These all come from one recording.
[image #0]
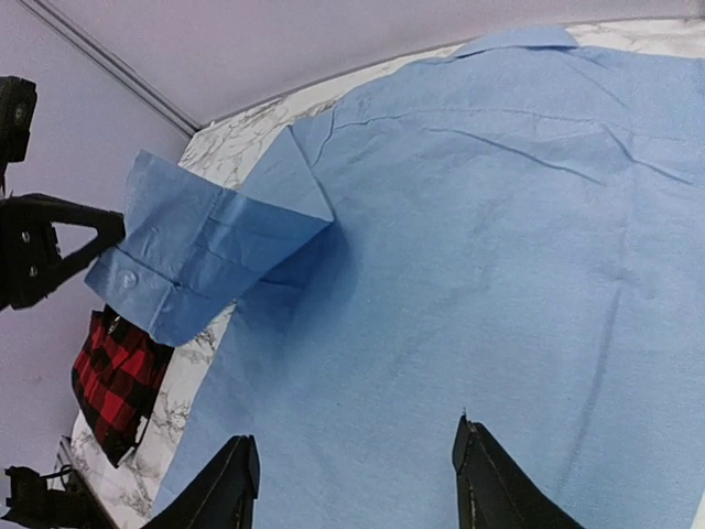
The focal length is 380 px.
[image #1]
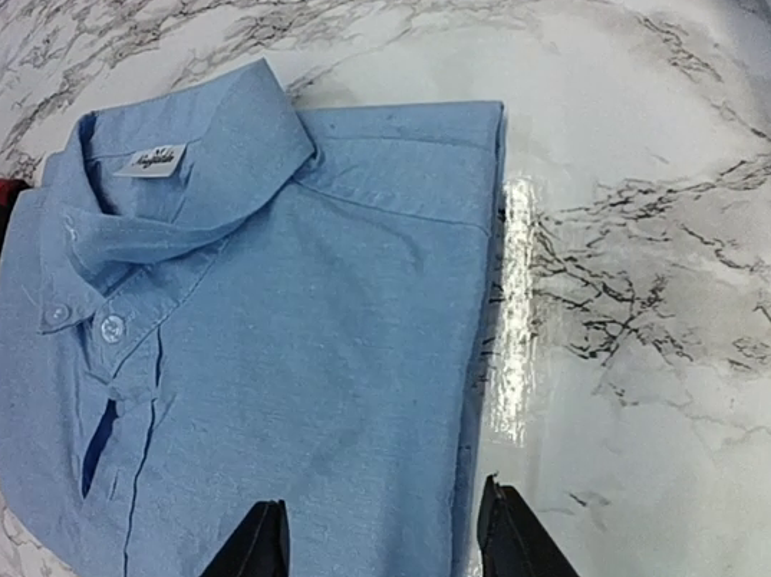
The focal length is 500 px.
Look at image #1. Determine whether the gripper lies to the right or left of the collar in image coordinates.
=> right
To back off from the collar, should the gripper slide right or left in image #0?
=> left
